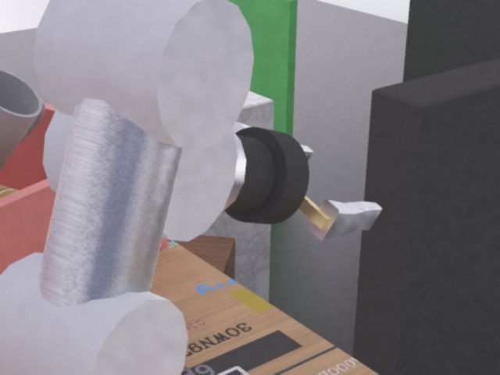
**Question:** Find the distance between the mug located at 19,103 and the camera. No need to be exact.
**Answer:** 870 mm.

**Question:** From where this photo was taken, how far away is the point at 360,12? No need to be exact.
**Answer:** 6154 mm.

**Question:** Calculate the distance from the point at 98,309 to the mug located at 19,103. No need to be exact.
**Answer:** 408 mm.

